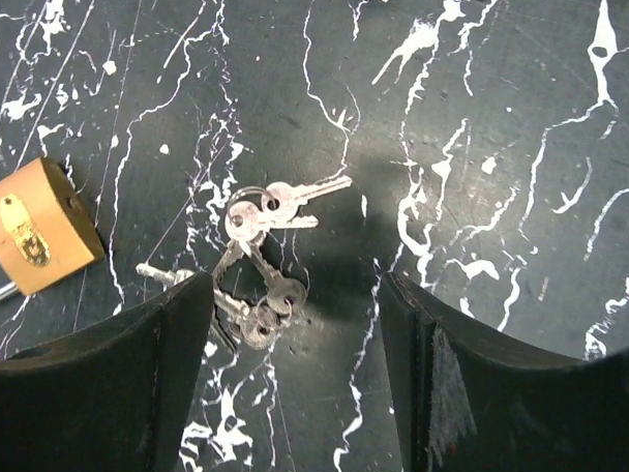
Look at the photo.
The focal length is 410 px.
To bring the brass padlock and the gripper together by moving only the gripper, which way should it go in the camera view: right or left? Left
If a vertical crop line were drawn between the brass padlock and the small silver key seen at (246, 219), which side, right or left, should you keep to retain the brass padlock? Left
